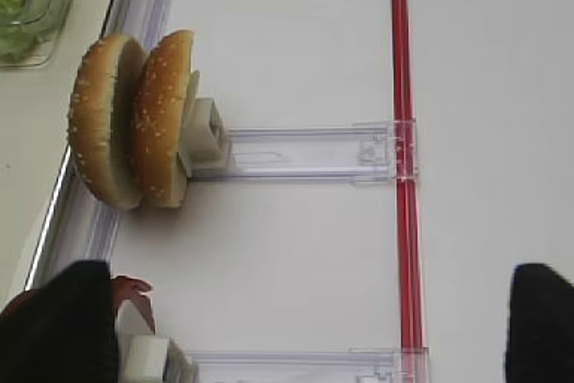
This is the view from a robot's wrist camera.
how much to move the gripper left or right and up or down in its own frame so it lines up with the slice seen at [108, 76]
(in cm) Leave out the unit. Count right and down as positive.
(-9.3, 3.2)
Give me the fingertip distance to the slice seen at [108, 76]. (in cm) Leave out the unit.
24.2
